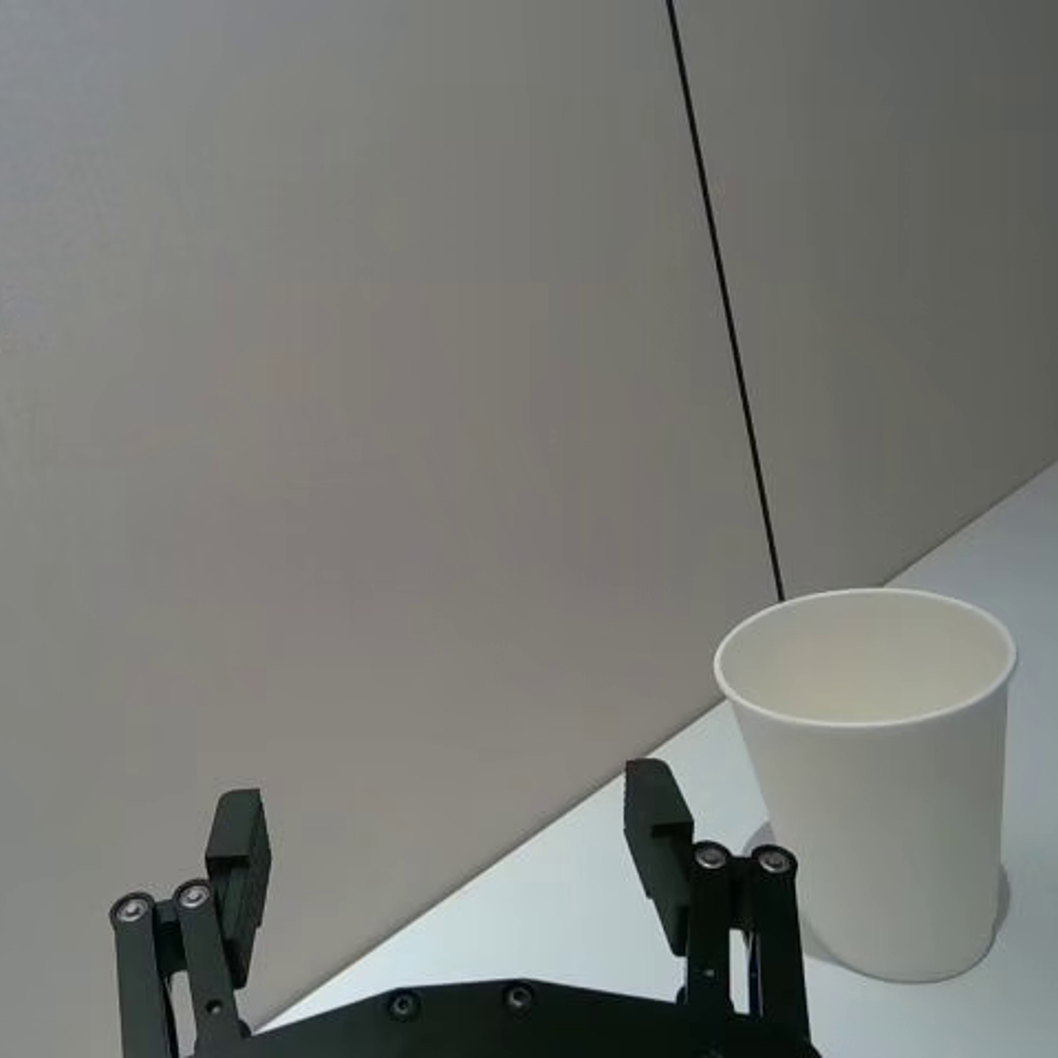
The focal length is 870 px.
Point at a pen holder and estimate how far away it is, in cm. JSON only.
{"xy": [873, 805], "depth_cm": 25.4}
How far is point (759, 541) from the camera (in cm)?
47.5
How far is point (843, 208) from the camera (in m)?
0.48
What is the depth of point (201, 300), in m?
0.31
